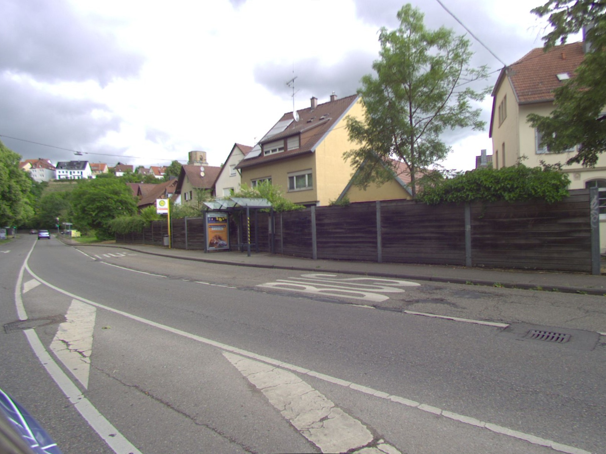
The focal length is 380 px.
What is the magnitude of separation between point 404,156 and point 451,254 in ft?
12.3

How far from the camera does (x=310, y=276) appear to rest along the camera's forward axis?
11.5 metres

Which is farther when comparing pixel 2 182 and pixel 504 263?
pixel 2 182

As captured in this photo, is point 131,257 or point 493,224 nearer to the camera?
point 493,224

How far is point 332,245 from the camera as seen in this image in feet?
47.2

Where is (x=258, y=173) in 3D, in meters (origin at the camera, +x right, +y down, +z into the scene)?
(-3.76, -4.48, 32.62)

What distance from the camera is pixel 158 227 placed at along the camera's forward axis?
99.9 ft

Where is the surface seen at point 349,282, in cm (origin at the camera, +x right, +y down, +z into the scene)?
(123, 143, 1003)

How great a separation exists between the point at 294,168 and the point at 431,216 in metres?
18.8

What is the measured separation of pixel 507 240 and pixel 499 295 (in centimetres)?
315

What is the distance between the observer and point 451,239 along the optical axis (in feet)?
36.8

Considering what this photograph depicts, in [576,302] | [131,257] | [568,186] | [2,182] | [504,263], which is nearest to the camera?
[576,302]

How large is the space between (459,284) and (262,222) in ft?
41.1

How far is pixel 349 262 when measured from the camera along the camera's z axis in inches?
528

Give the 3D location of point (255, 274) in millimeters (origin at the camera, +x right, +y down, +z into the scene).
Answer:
(-1580, 1532, 12646)

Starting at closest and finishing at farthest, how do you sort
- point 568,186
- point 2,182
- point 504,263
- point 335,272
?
1. point 568,186
2. point 504,263
3. point 335,272
4. point 2,182

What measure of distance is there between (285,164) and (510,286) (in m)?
23.5

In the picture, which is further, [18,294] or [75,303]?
[18,294]

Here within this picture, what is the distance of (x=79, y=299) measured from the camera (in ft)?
28.6

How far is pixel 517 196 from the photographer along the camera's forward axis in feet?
32.2

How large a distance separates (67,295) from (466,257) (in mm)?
10648

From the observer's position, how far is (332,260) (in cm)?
1432

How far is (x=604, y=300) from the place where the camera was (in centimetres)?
668
